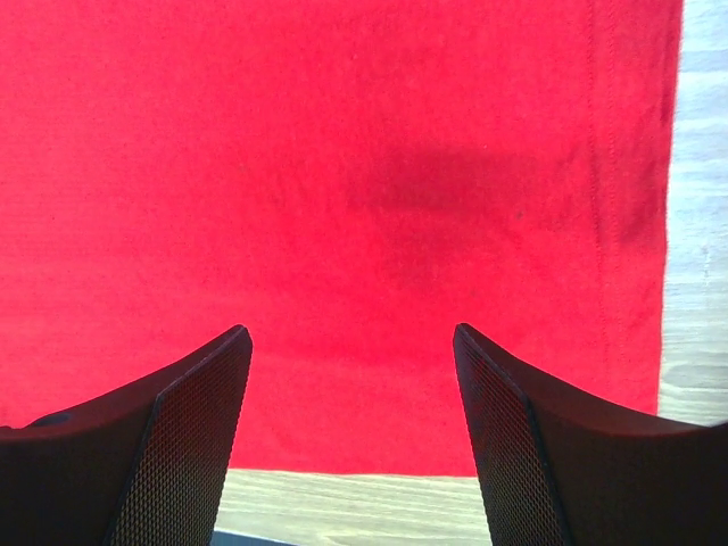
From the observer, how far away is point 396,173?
0.190 metres

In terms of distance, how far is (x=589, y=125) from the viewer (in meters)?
0.167

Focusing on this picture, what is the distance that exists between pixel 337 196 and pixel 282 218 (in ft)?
0.097

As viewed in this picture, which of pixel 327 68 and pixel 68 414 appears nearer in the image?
pixel 68 414

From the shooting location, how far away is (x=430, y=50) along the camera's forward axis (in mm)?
166

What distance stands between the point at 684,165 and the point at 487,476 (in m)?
0.139

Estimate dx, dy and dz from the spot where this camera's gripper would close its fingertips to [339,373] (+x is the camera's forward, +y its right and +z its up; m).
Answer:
(0.099, -0.010, -0.034)

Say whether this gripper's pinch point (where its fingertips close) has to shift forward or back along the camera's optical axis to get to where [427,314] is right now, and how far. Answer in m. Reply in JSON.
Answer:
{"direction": "forward", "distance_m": 0.070}

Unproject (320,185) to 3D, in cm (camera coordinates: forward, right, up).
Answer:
(19.9, -2.0, 4.0)

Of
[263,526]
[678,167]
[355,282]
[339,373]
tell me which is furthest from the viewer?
[263,526]

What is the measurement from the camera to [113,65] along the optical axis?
0.191 metres

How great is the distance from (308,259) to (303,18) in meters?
0.102

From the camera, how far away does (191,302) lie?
0.245 m

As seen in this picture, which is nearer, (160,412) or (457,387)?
(160,412)

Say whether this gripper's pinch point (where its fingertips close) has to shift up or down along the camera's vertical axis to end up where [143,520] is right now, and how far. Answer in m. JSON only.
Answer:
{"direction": "down", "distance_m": 0.025}

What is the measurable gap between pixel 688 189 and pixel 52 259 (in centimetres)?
31.1

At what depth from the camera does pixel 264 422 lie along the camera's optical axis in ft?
0.915

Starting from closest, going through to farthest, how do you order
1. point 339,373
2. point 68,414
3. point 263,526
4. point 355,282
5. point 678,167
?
point 68,414 < point 678,167 < point 355,282 < point 339,373 < point 263,526

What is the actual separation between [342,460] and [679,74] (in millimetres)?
256

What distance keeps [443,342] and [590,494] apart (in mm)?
166

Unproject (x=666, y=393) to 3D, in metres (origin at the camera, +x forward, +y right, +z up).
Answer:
(0.214, 0.144, -0.056)

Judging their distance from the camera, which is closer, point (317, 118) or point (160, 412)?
point (160, 412)

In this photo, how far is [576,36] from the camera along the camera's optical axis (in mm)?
155

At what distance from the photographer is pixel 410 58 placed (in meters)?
0.168

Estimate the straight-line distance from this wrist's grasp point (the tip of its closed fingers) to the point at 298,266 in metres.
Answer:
0.081

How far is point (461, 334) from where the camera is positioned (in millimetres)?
148

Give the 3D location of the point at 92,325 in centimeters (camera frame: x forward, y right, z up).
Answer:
(26.8, -16.5, -3.0)
